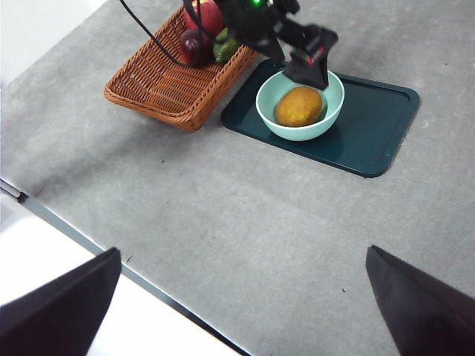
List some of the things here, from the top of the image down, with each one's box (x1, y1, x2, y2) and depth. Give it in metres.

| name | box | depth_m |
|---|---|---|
| red apple | [183, 0, 224, 36] | 0.597 |
| brown wicker basket | [104, 7, 257, 131] | 0.604 |
| green avocado | [213, 27, 240, 65] | 0.561 |
| dark green tray | [221, 59, 420, 178] | 0.477 |
| light green bowl | [256, 71, 344, 141] | 0.491 |

